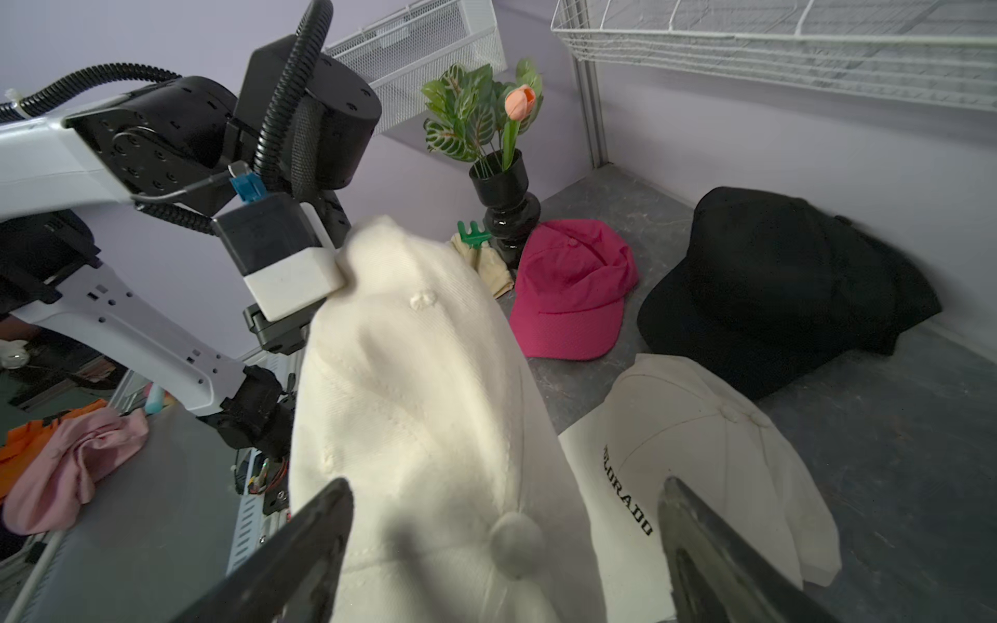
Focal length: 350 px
If the gripper moved sideways into the lettered cap at <718, 448>, which side of the gripper, left or right, would lead into the contact, as the camera sees it?
A: left
B: right
Answer: B
If a robot cleared objects in order of distance from the camera, nearest first, would the cream brimmed fabric cap at <431, 378> be cleared before the lettered cap at <718, 448>?
A: yes
B: no
Answer: A
Scanning the photo from left to right, which object comes up first: the cream brimmed fabric cap at <431, 378> or the lettered cap at <718, 448>?
A: the cream brimmed fabric cap
B: the lettered cap
Answer: A
A laser rangefinder at the camera fires one pulse that strikes both the cream brimmed fabric cap at <431, 378> and the lettered cap at <718, 448>. Does the reflection off the cream brimmed fabric cap at <431, 378> come back later?
A: yes
B: no
Answer: B
